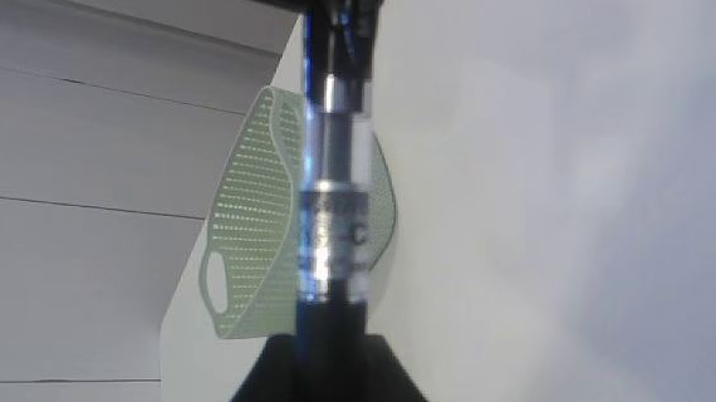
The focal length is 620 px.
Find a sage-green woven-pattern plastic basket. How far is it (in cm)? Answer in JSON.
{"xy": [254, 212], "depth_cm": 60.8}
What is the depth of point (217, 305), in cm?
60.8
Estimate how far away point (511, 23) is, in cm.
36.9
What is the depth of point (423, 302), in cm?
42.5
